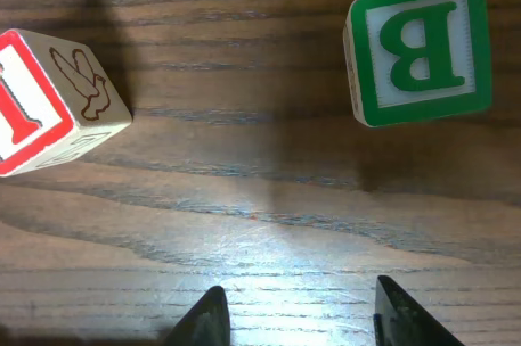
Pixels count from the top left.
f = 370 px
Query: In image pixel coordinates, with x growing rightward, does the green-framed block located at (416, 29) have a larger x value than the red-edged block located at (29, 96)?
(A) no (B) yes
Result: B
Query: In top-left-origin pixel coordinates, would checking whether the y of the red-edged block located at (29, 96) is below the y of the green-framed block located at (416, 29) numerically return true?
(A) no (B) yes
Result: A
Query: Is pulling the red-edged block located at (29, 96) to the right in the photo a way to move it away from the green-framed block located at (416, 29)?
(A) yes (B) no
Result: B
